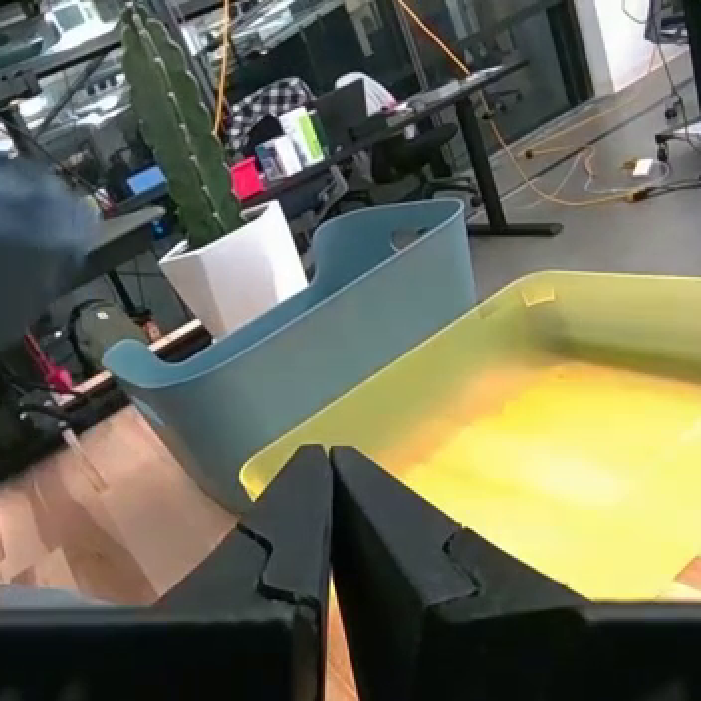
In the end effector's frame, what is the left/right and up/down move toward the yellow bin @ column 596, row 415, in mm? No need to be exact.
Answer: You'd move 182 millimetres right and 110 millimetres down.
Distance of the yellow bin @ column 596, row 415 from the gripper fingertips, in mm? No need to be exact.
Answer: It's 333 millimetres.
